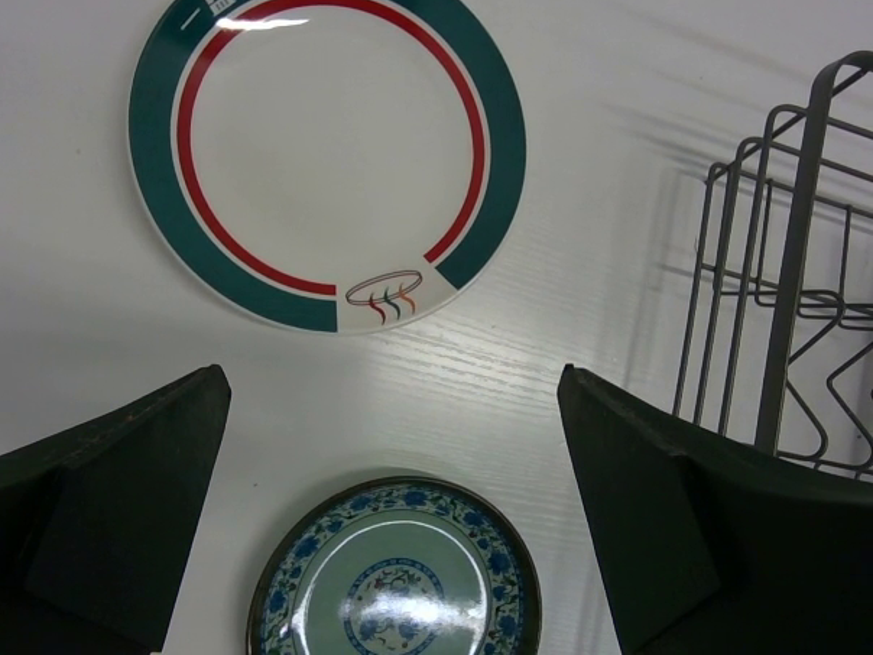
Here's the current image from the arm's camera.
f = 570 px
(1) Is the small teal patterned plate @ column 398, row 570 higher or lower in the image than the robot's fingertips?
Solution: lower
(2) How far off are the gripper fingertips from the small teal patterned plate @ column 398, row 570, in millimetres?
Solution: 187 mm
